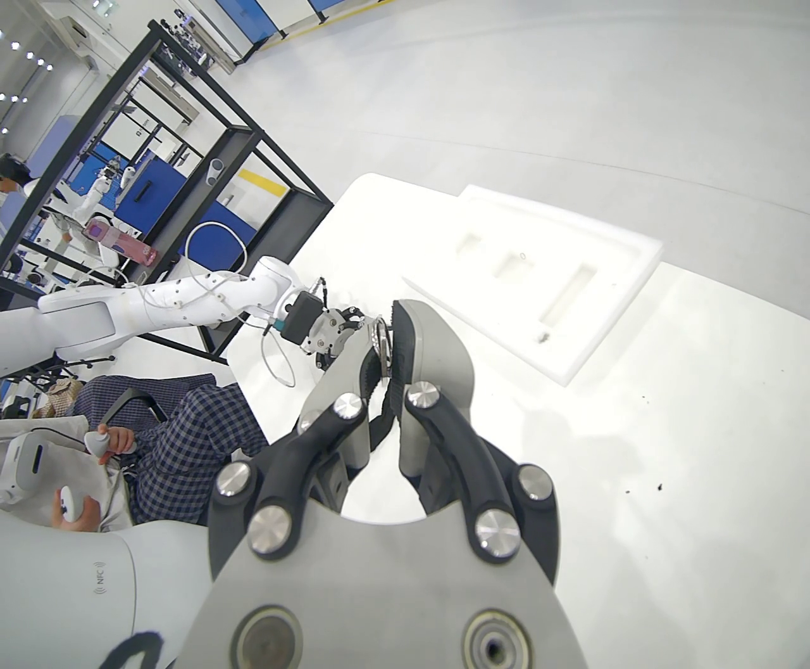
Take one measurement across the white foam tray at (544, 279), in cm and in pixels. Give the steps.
Physical size ≈ 21.0 cm
Edges: (487, 336), (568, 211)
Size in pixels = √((568 - 487)² + (336 - 211)²) = 149 px
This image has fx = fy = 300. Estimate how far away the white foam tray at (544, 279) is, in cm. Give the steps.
Depth = focal length · physical size / size in pixels = 300 · 21.0 / 149 = 42.3 cm
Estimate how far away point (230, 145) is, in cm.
108.8
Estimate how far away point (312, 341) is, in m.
0.489
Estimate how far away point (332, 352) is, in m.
0.482
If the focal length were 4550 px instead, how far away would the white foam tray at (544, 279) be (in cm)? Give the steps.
Depth = focal length · physical size / size in pixels = 4550 · 21.0 / 149 = 641.3 cm
